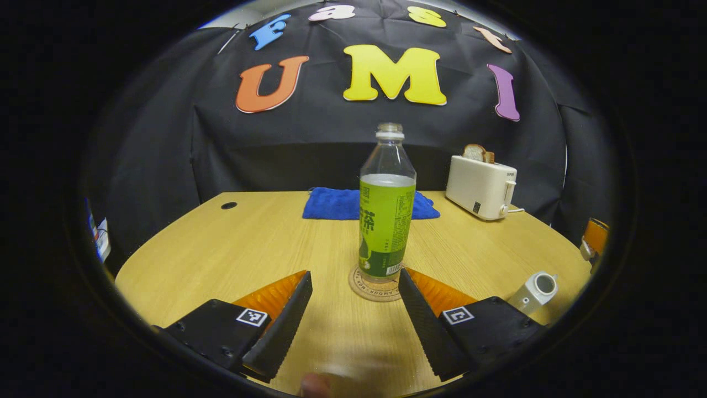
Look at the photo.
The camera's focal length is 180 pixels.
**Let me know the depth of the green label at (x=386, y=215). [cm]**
Around 15.3 cm.

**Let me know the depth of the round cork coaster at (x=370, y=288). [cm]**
Around 18.4 cm.

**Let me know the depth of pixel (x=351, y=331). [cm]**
Around 12.6 cm.

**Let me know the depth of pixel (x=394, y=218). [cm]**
Around 15.4 cm.

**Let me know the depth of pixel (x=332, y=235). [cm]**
Around 31.2 cm.

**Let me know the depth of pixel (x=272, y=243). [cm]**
Around 27.3 cm.

